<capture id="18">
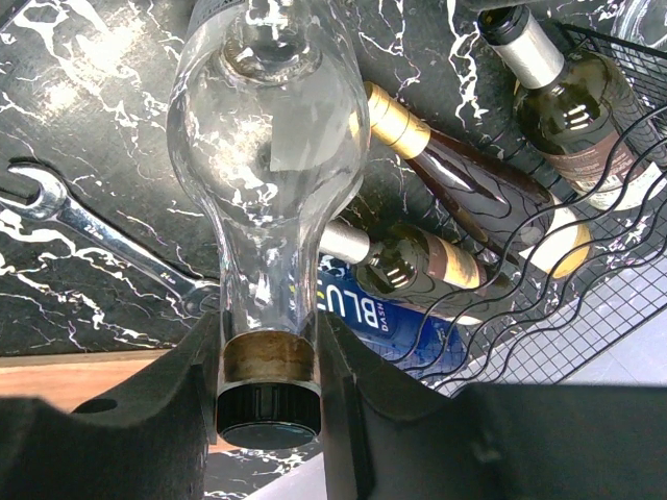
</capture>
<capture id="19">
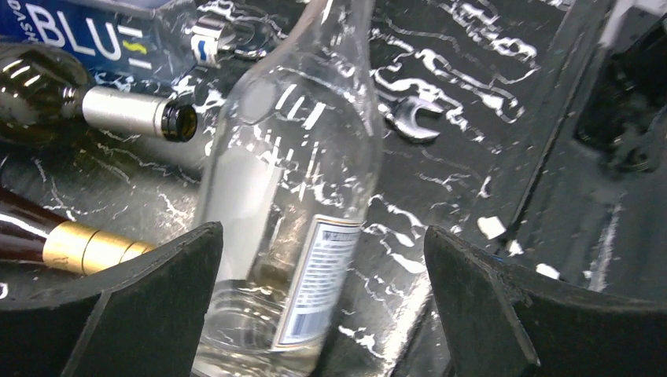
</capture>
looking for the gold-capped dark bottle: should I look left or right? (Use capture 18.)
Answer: Right
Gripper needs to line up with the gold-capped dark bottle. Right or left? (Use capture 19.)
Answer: Left
